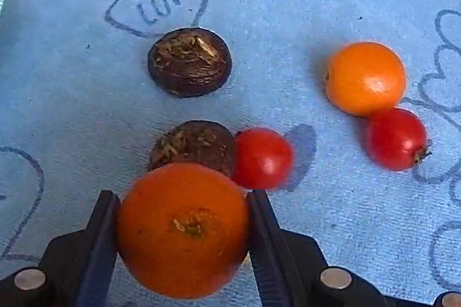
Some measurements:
The orange located at (184,217): how wide? (Unit: cm)
Answer:
3.5 cm.
Find the depth of the orange located at (184,217). (Unit: cm)
Answer:
10.2 cm.
